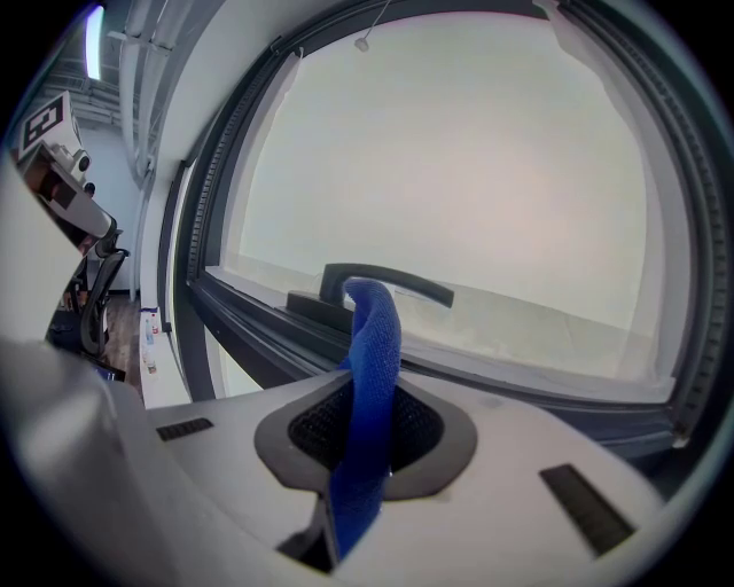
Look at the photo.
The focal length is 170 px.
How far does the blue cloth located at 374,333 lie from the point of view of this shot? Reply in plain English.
The depth of the blue cloth located at 374,333 is 9.3 centimeters.
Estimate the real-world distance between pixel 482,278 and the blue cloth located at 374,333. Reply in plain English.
Going straight from pixel 482,278 to the blue cloth located at 374,333 covers 11.0 centimeters.
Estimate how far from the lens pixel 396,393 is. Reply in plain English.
Pixel 396,393 is at a depth of 7.6 centimeters.
